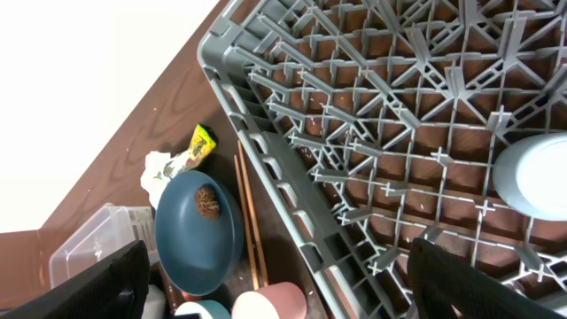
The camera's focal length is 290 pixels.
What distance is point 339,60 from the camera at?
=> Around 37.8 cm
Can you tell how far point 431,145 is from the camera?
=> Around 32.5 cm
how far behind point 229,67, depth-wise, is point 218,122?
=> Around 7.0 cm
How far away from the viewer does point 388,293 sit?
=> Around 34.1 cm
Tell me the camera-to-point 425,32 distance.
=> Around 32.5 cm
